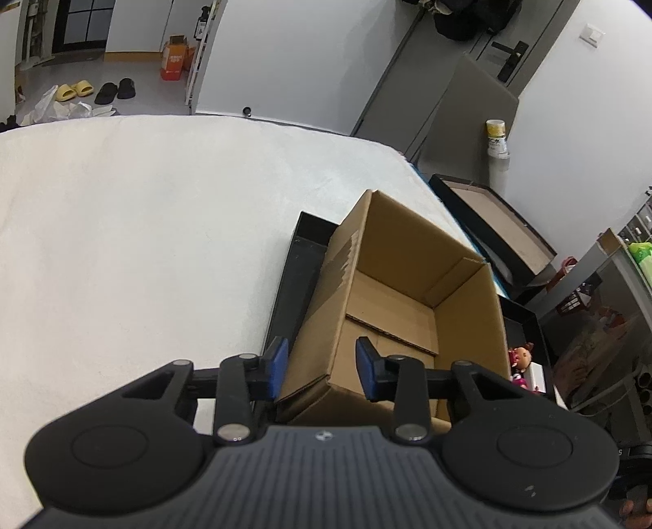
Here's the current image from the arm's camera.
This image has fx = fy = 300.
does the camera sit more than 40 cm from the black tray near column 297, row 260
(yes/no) no
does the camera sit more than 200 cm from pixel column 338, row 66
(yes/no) no
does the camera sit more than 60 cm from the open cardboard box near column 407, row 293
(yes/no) no
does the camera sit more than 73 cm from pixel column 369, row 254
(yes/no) no
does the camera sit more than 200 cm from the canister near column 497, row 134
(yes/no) no
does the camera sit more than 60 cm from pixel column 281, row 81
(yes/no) yes
